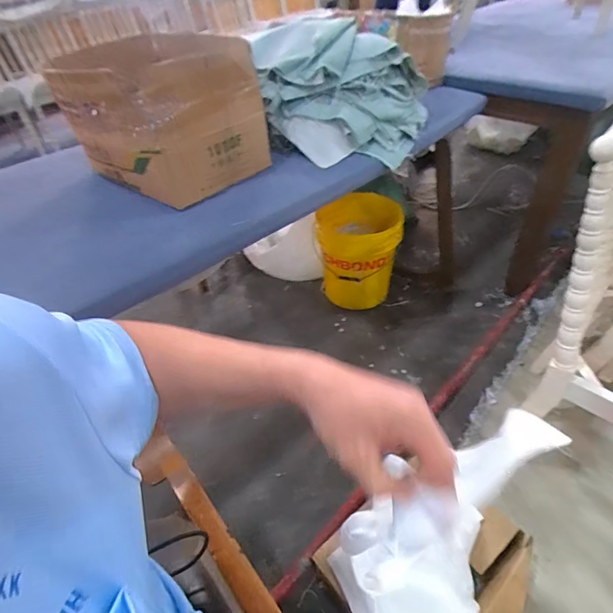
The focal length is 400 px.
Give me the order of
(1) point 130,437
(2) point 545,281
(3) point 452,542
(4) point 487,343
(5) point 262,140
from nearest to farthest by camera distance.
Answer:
1. (1) point 130,437
2. (3) point 452,542
3. (5) point 262,140
4. (4) point 487,343
5. (2) point 545,281

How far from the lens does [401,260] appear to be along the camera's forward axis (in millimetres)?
1781

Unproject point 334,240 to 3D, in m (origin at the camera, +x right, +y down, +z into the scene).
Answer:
(0.101, -0.239, 1.465)

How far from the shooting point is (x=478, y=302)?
1616 millimetres

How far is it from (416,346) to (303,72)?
3.127ft

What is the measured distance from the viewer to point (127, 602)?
0.710 feet

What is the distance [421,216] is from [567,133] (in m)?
0.826

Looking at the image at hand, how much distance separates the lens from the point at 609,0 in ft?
4.846

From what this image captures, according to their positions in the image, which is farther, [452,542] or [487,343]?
[487,343]

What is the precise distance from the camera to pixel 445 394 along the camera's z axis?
1296 millimetres

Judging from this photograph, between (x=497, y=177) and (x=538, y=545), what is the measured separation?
5.867 ft

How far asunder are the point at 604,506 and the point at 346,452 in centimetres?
108.8

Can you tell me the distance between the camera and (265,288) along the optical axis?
175.4cm

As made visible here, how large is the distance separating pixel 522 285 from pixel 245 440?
1.224m

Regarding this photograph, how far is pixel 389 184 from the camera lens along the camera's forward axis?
1.831 m

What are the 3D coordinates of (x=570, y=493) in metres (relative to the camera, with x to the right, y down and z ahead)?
(0.661, 0.468, 1.014)

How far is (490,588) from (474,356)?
70.2 cm

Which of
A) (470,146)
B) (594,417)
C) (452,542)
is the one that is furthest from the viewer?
(470,146)

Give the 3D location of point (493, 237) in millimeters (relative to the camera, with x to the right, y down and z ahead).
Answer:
(969, -356, 2091)

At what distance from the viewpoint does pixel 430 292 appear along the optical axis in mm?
1688

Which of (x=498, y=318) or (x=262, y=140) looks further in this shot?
(x=498, y=318)

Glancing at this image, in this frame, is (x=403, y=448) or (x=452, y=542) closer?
(x=403, y=448)

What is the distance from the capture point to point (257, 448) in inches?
48.02
